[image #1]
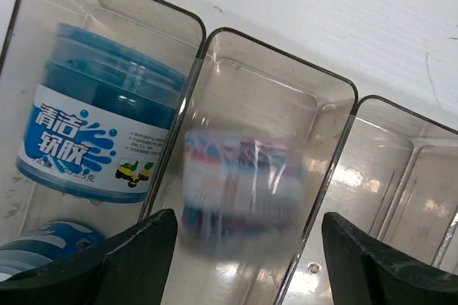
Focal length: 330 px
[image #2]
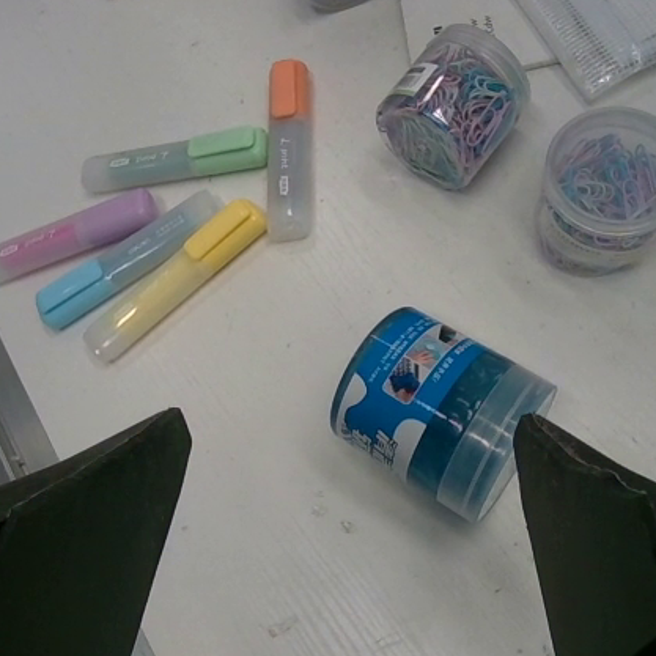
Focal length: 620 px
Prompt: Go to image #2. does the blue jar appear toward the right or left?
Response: right

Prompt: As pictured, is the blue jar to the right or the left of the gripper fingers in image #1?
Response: left

